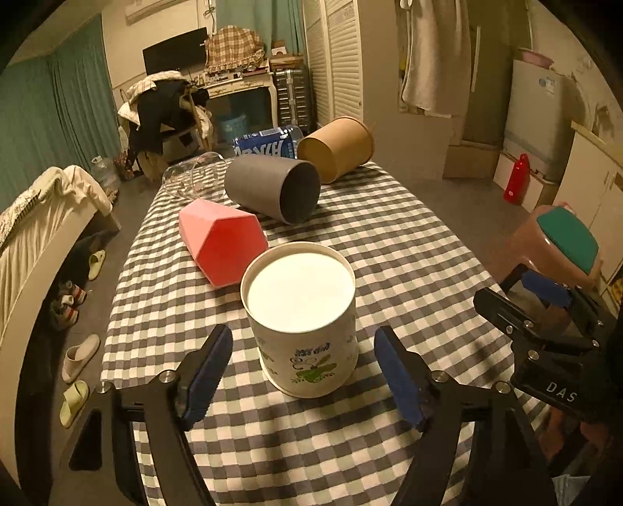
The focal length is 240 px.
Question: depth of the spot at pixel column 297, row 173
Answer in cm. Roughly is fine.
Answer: 25 cm

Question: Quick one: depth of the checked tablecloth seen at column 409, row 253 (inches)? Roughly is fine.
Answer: 9 in

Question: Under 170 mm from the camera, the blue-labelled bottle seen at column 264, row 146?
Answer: no

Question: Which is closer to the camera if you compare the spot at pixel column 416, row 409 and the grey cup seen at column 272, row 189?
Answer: the spot at pixel column 416, row 409

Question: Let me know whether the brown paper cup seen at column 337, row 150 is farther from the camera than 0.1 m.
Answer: yes

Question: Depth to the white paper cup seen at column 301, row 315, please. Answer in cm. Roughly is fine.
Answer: 10 cm

